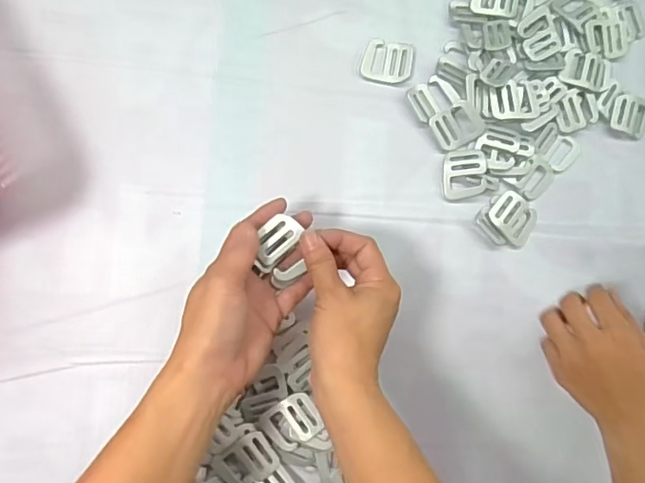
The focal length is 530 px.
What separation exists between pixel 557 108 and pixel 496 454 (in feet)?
1.100

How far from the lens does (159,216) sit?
454mm

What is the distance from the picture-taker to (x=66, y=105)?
445 millimetres

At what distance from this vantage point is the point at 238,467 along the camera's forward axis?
44.4 cm

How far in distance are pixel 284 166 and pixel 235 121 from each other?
0.060 m

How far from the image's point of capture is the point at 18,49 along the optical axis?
17.34 inches

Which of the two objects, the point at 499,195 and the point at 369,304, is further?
the point at 499,195

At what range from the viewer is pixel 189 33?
46.8cm

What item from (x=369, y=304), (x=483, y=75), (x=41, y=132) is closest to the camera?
(x=369, y=304)

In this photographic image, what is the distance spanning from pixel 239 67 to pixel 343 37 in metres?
0.101

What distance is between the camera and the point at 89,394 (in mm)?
434

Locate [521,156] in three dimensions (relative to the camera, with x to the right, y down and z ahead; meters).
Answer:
(0.189, -0.081, 0.502)

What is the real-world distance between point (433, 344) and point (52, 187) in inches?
14.08

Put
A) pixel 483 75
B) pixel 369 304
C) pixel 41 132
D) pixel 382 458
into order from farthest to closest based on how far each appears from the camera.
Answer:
1. pixel 483 75
2. pixel 41 132
3. pixel 369 304
4. pixel 382 458

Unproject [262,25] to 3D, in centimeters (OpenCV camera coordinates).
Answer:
(-5.5, -19.6, 47.9)

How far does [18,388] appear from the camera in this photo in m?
0.424

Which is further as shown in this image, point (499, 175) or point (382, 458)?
point (499, 175)

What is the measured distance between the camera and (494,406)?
1.630 ft

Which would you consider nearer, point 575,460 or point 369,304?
point 369,304

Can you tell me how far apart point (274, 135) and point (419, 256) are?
0.566 feet

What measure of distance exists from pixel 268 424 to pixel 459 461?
177 mm

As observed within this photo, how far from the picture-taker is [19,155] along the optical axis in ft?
1.445

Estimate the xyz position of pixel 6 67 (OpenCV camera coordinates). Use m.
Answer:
(-0.262, -0.144, 0.439)
